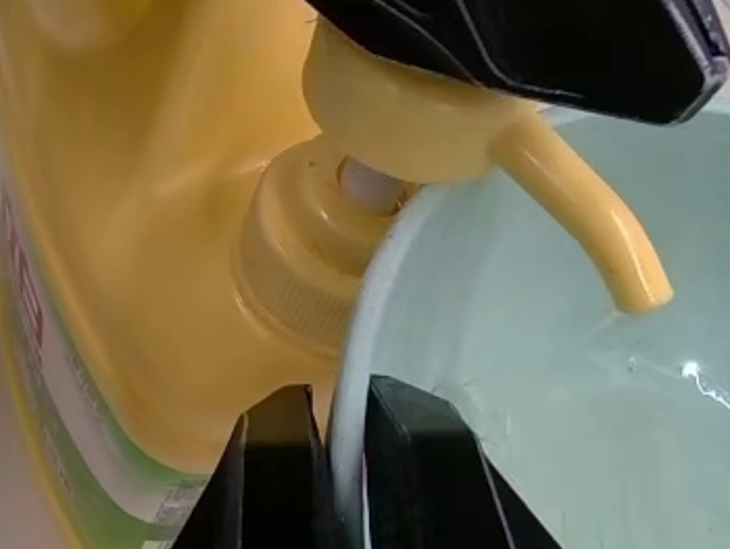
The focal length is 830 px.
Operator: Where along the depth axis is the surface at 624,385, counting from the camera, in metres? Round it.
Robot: 0.14 metres.
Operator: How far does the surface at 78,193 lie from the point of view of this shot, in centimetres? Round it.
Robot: 13 centimetres.
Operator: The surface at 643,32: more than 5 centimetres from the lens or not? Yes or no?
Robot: Yes.
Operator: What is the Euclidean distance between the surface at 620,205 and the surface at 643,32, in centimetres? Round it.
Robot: 2 centimetres.
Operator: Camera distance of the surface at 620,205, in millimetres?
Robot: 79 millimetres.
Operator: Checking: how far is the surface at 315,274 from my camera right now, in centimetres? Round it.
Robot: 11 centimetres.
